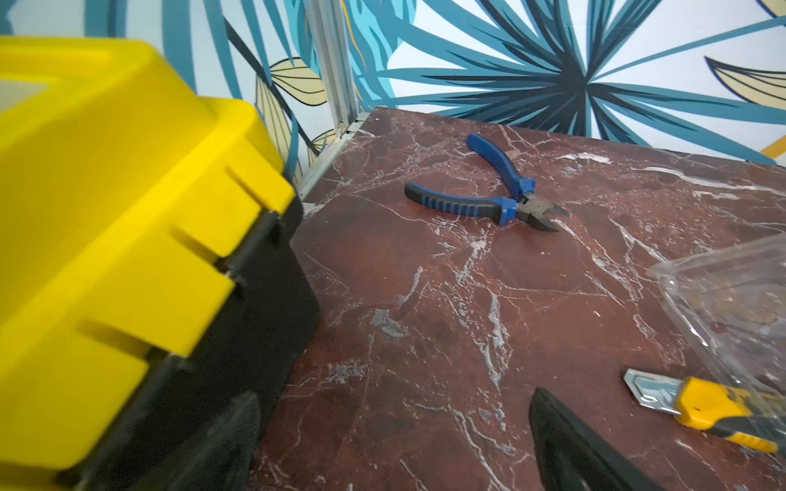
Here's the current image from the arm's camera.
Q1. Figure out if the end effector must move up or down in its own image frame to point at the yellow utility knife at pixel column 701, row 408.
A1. down

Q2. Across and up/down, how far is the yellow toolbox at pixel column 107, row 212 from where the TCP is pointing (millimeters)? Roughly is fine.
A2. left: 74 mm, up: 63 mm

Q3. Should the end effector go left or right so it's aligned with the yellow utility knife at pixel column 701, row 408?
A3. right

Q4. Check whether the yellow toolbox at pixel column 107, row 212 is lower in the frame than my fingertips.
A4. no

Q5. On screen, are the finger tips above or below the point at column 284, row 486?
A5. above

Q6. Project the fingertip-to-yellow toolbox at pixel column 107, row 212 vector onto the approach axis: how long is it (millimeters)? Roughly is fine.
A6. 5 mm

